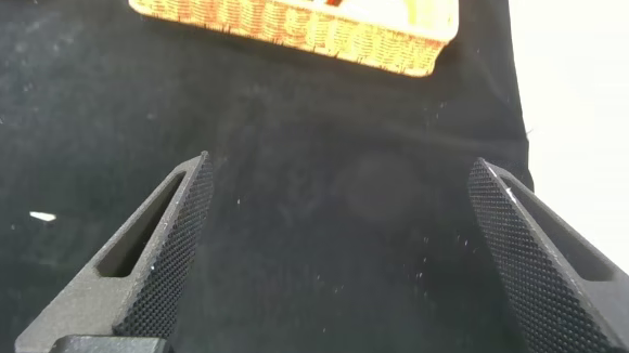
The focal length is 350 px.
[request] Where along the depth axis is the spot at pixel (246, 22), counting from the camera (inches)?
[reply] Approx. 16.8 inches
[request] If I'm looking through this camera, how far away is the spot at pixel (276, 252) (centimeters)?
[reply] Approx. 33.0 centimeters
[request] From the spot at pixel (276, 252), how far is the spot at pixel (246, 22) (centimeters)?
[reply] Approx. 27.8 centimeters
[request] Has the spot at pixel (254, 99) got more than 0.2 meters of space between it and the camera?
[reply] Yes
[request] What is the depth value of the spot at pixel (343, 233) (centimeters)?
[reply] Approx. 34.7 centimeters
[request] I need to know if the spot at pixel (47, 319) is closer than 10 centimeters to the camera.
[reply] Yes
